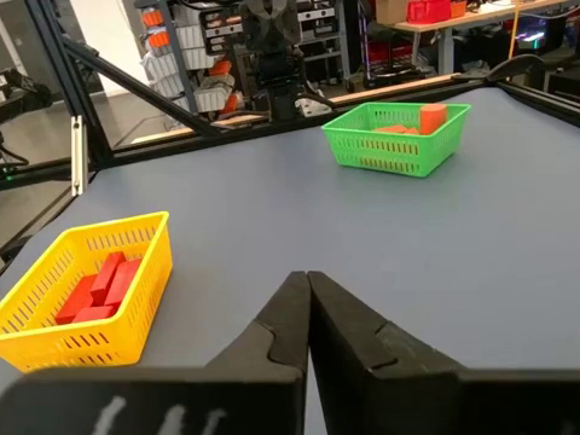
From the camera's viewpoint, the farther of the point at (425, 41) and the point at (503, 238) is the point at (425, 41).
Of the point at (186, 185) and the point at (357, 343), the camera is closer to the point at (357, 343).
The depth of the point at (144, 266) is 301 mm.
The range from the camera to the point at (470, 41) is 2746 mm.
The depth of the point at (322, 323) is 82 mm.
